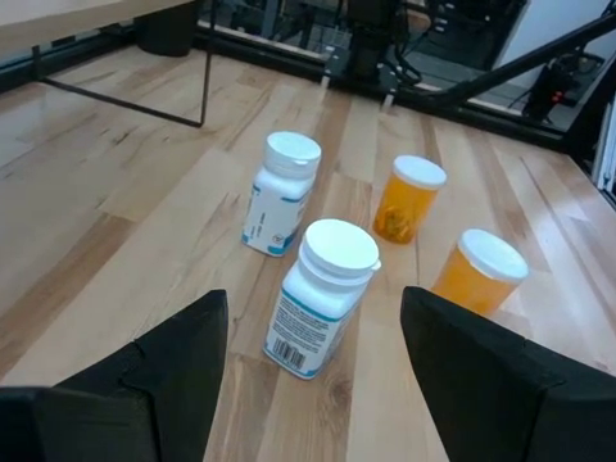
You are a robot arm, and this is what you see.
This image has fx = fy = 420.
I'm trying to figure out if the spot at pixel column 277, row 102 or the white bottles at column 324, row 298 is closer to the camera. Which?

The white bottles at column 324, row 298

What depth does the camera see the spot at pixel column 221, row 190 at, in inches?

14.7in

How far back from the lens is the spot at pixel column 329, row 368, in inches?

9.9in

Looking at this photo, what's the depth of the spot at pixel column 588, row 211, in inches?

21.5in

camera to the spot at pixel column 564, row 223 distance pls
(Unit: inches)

19.6in

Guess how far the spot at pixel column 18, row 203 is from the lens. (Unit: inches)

11.5in

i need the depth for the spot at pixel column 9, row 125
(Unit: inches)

14.7in

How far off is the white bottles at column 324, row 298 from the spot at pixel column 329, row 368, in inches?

2.6in

